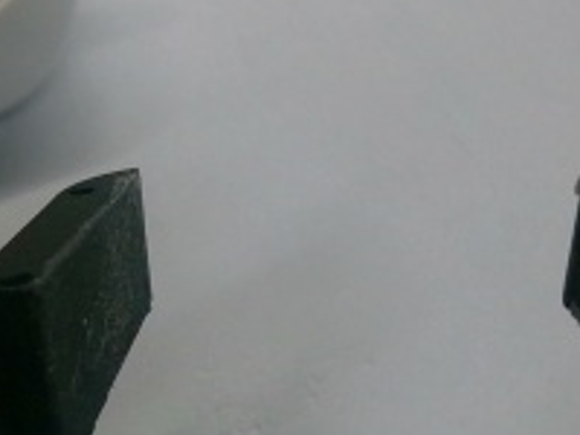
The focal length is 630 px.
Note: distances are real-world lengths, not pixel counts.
Euclidean the spot at pixel x=59, y=36–the spot at pixel x=262, y=131:
2.8 inches
estimated depth of the spot at pixel x=323, y=30:
9.8 inches
extra depth of the spot at pixel x=503, y=53 over the spot at pixel x=337, y=245:
2.7 inches
